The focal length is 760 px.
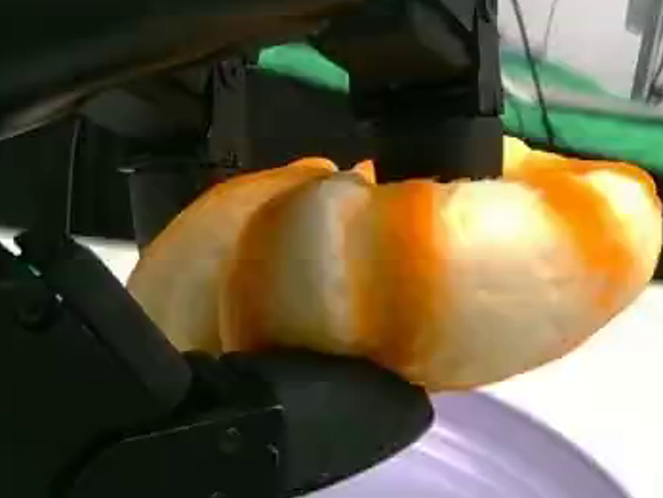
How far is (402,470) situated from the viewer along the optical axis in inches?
10.84

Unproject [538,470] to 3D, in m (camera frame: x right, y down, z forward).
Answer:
(0.074, 0.080, 0.270)

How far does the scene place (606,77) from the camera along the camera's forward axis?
2052 mm

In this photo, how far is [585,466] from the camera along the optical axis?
0.260 metres

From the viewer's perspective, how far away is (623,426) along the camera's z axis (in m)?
0.346

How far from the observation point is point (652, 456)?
0.322 metres

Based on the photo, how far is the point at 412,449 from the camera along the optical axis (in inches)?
11.24

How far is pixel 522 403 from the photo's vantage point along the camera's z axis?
355 mm

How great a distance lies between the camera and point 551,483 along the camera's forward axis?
264 millimetres

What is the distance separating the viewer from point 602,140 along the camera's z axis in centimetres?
79.4
